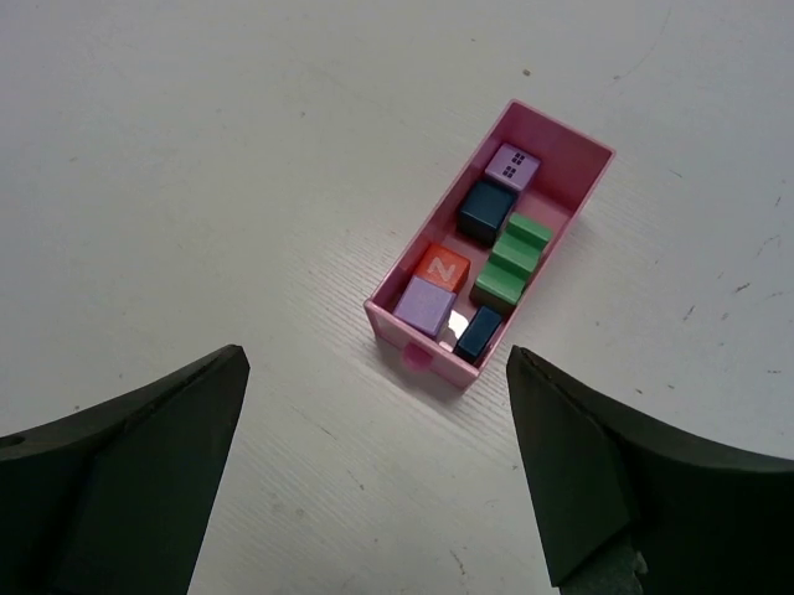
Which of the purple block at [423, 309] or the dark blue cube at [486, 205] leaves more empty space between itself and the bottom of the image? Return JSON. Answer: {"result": "the dark blue cube"}
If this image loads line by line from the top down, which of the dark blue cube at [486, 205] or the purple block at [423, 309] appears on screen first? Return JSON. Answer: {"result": "the dark blue cube"}
